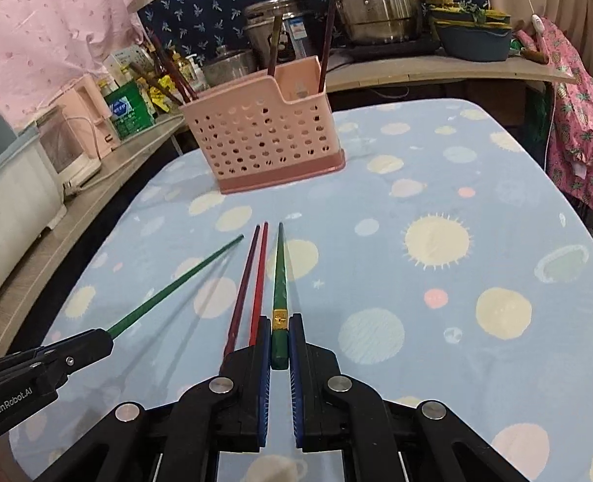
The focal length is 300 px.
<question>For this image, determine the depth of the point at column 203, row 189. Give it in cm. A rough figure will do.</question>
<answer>about 46cm</answer>
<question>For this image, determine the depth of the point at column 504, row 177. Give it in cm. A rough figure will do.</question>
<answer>about 28cm</answer>
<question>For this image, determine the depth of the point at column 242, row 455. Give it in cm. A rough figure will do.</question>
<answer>about 16cm</answer>
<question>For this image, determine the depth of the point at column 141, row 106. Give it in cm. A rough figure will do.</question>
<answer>about 77cm</answer>
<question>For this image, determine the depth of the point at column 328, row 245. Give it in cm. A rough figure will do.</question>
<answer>about 29cm</answer>
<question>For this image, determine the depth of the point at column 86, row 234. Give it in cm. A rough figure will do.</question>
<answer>about 45cm</answer>
